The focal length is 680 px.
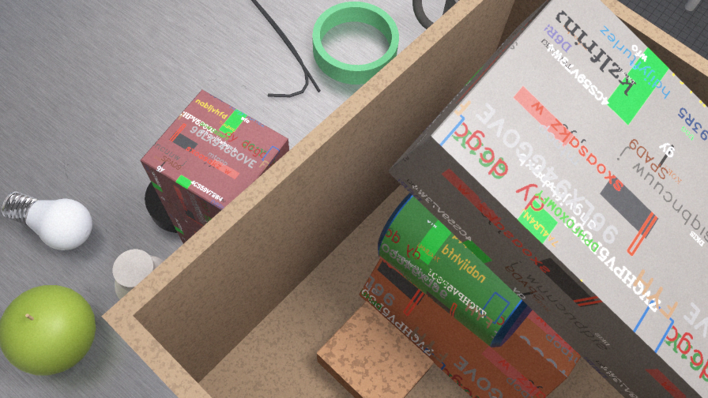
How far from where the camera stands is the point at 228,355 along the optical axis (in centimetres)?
58.6

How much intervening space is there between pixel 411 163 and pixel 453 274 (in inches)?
3.73

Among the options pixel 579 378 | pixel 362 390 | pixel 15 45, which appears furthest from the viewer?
pixel 15 45

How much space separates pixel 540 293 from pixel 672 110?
0.463 ft

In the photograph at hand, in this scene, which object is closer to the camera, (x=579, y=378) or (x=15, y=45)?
(x=579, y=378)

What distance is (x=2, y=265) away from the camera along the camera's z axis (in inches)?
24.21

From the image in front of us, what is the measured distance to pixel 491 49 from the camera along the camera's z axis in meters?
0.59

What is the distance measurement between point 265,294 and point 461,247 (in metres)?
0.18

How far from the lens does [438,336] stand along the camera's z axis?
1.831ft

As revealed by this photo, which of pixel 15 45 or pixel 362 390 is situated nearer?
pixel 362 390

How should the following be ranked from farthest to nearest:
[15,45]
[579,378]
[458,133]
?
1. [15,45]
2. [579,378]
3. [458,133]

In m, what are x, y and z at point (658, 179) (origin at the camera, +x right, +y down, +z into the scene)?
(0.181, -0.012, 0.402)

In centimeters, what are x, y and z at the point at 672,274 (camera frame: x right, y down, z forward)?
(18.2, 4.3, 38.8)

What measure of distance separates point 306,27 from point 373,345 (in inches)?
14.42

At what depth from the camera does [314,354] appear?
0.59m

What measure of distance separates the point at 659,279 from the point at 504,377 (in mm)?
183

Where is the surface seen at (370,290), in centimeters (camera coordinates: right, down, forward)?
(1.4, 7.9, 58.5)

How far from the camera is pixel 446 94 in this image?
0.57 m

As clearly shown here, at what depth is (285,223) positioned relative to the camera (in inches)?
18.71

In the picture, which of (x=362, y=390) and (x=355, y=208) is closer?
(x=362, y=390)

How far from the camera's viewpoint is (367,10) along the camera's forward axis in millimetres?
730

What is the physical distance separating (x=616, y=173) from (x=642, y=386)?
0.430 feet

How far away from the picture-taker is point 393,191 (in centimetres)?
65.8
